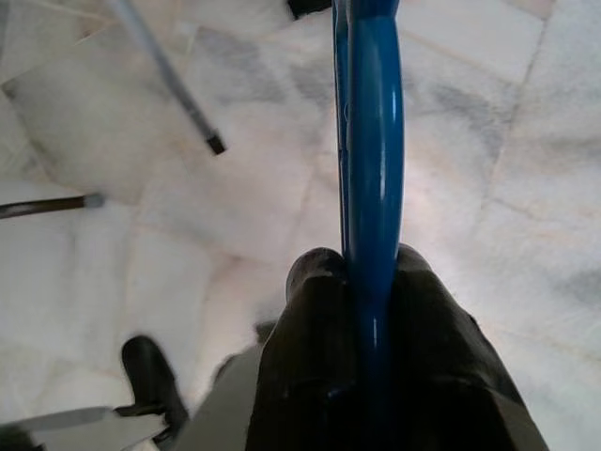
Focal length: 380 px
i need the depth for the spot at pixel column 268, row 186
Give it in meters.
Around 0.651 m.
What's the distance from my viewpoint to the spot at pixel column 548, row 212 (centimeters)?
Around 61.6 cm.
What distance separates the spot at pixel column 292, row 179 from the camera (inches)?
Around 25.5 in.
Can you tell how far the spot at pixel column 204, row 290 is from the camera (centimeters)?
Around 65.2 cm.
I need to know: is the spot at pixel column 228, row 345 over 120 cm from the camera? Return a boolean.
False
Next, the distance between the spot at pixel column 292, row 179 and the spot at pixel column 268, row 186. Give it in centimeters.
Around 4.3 cm.
